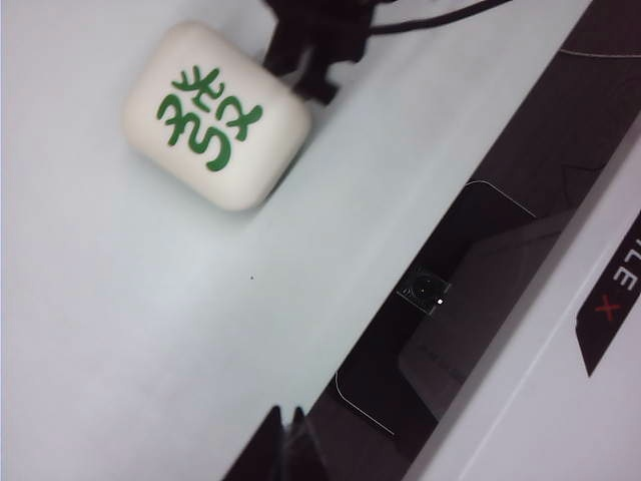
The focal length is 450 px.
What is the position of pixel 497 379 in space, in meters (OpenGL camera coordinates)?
(0.101, -0.083, -0.275)

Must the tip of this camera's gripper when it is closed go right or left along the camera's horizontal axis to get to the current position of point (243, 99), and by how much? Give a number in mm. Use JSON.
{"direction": "left", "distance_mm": 41}

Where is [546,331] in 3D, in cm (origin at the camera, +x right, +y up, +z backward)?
(13.2, -5.4, -27.8)

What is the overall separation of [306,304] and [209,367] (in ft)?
0.273

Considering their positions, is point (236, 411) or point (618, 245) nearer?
point (618, 245)

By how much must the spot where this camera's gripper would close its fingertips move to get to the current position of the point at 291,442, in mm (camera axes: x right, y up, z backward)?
(2, 1, 10)

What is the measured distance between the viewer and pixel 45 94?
12.86 inches

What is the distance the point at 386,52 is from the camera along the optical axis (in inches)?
13.99

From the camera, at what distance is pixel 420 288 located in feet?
2.948

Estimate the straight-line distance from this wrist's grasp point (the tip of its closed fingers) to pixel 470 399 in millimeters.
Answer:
214

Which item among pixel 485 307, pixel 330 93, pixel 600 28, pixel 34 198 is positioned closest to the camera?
pixel 330 93

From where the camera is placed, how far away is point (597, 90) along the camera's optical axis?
1.097 meters

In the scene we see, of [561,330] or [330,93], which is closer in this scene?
[330,93]

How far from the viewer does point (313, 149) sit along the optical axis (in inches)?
13.62

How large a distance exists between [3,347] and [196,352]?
5.17 inches

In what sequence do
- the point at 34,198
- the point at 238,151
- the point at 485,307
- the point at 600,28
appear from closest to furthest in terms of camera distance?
1. the point at 238,151
2. the point at 34,198
3. the point at 485,307
4. the point at 600,28

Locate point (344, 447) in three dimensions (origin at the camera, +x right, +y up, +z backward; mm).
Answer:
(33, -447, -992)

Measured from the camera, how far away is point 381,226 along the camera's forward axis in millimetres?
350

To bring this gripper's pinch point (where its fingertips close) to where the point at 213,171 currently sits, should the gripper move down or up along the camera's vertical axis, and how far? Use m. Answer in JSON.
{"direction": "up", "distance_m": 0.080}

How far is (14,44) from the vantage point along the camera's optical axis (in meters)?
0.326

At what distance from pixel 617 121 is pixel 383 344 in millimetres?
783

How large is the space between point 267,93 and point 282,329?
0.549 feet

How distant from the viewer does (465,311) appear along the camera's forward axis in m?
0.732

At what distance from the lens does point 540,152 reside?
1066 millimetres

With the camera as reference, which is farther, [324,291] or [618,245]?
[324,291]

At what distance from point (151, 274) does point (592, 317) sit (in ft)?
0.967

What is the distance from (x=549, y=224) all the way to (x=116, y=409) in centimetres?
59.2
